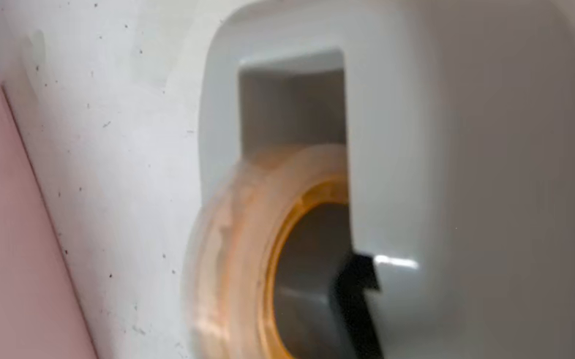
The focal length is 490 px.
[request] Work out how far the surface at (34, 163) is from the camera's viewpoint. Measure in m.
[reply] approx. 0.284 m
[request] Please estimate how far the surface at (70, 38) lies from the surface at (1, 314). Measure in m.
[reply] approx. 0.124 m
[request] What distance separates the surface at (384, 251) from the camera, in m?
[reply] approx. 0.067 m
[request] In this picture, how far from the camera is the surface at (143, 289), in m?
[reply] approx. 0.212 m
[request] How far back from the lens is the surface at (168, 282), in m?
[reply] approx. 0.197 m
